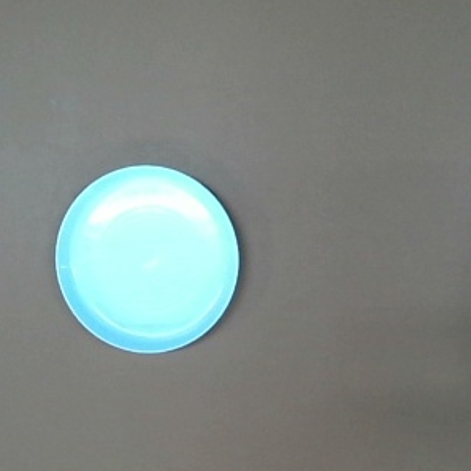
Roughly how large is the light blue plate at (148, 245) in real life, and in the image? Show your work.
True span ≈ 18.4 cm
Opposite edges: (147, 167), (147, 352)
Span in the image = 352 − 167 = 185 px
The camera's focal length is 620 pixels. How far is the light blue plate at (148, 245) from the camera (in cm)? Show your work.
Distance from the camera = focal length × true span ÷ span in the image = 620 × 18.4 ÷ 185 = 61.7 cm
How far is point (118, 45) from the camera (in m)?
0.60
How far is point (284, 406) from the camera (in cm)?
63.3
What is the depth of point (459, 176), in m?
0.59
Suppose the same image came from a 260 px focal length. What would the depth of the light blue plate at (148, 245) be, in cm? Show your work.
Distance from the camera = focal length × true span ÷ span in the image = 260 × 18.4 ÷ 185 = 25.9 cm
